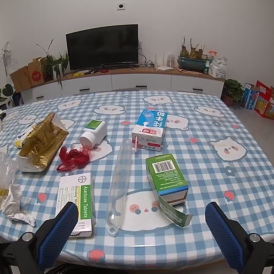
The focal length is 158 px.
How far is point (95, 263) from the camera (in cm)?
19.3
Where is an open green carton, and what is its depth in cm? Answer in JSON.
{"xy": [166, 182], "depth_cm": 22.9}
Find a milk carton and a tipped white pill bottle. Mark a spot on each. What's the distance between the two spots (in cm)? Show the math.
Milk carton: at (151, 129), depth ≈ 33.9 cm
Tipped white pill bottle: at (95, 132), depth ≈ 33.7 cm
Gap in the image plane ≈ 12.5 cm
Depth gap = 33.9 - 33.7 = 0.2 cm
Distance = √(gap in the image plane² + depth gap²) = √(12.5² + 0.2²) = 12.5 cm
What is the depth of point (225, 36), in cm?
116.3
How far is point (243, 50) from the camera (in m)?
1.255
